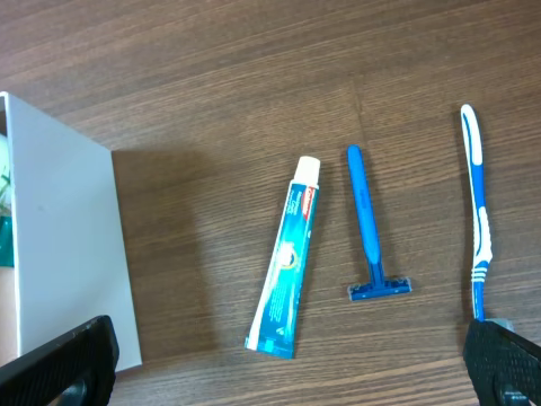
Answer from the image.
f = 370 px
Straight-line distance, pixel <135, 55> to pixel <342, 385> in metres? Number only.
0.340
Is pixel <284, 113> less than 0.1 m from the camera? Yes or no?
no
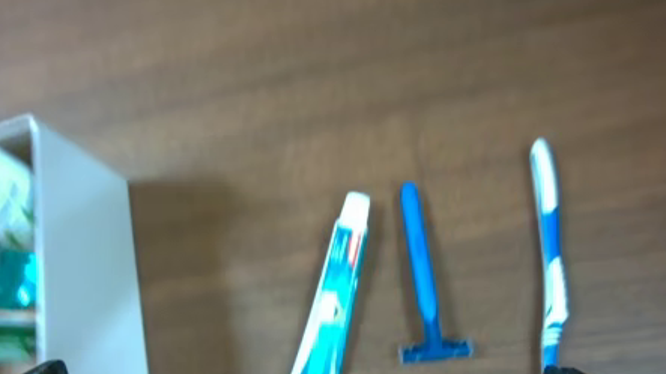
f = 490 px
Straight-line distance, pixel <394, 259> to pixel <313, 125> in metres? Number only.
0.118
Is pixel <394, 259> less than 0.18 m from the camera? Yes or no?
no
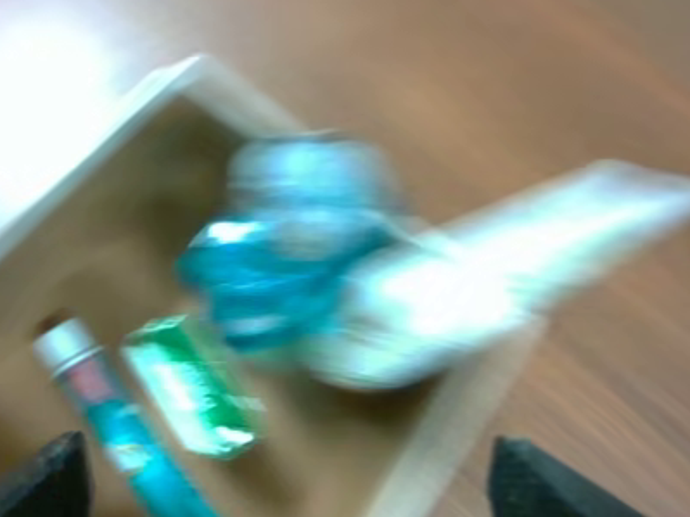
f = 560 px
Straight-line distance, pixel <286, 244> to pixel <509, 127> in metres? Number only.
0.263
Is pixel <509, 127> less than 1 m from the camera? Yes or no?
yes
